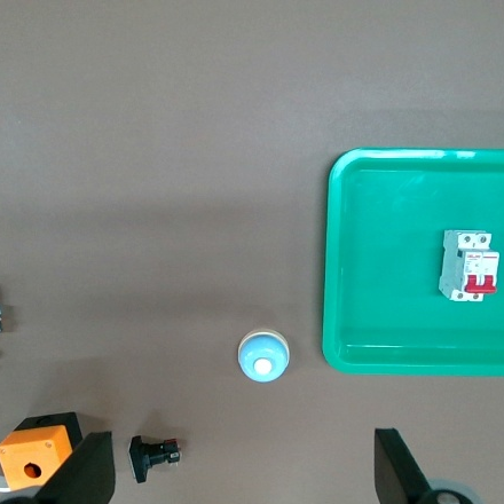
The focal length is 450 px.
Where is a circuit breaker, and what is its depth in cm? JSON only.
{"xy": [467, 280], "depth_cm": 46.7}
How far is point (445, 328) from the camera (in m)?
0.551
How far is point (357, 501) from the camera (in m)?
0.614
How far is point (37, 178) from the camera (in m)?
0.514
